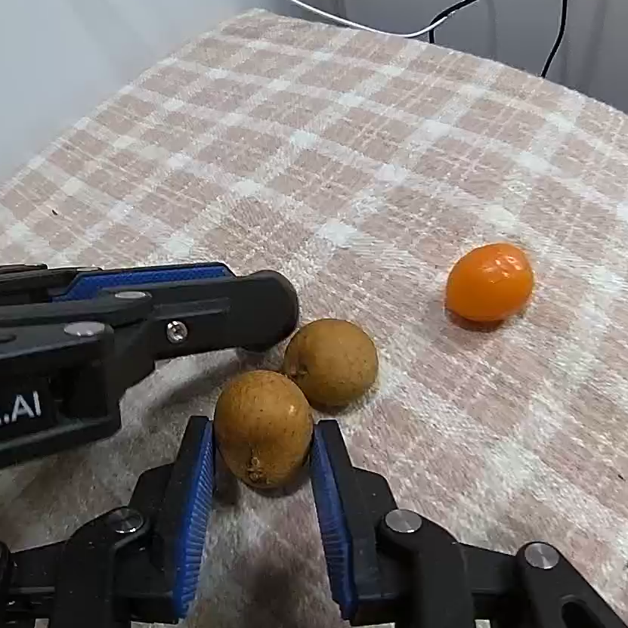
Question: narrower than 1 centimetre, the brown fruit @ (x=264, y=422)? True or false?
Answer: false

